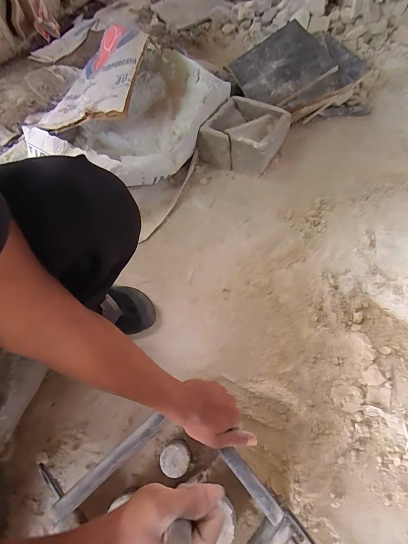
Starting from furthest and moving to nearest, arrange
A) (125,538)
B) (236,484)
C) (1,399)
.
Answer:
(1,399) → (236,484) → (125,538)

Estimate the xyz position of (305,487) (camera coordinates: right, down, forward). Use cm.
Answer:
(17.2, 36.6, 48.8)

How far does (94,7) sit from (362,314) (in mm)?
1526

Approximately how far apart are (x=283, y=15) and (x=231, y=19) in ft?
0.930

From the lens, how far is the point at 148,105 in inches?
33.38

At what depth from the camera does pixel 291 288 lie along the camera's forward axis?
2.145 ft

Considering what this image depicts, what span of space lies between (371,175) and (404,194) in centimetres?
10.6

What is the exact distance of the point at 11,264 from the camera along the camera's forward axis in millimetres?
214

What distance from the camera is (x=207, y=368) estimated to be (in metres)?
0.598

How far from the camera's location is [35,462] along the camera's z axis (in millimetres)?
524

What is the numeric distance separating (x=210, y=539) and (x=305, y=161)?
33.71 inches

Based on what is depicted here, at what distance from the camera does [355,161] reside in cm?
81.5

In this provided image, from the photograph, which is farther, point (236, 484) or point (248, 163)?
point (248, 163)

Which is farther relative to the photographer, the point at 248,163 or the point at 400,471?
the point at 248,163

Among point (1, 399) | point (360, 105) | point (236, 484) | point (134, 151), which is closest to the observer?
point (236, 484)

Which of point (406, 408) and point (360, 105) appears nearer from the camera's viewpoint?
point (406, 408)

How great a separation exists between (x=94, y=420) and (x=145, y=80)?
3.030 ft

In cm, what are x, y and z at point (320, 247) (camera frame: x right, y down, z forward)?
(27.7, -5.8, 68.6)

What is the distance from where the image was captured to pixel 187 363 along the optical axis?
23.92 inches

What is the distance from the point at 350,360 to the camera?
57.5 centimetres

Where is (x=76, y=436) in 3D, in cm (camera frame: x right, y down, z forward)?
(-23.8, 30.8, 53.7)

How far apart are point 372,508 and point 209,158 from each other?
2.721 feet

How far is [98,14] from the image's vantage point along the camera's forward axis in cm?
113.5
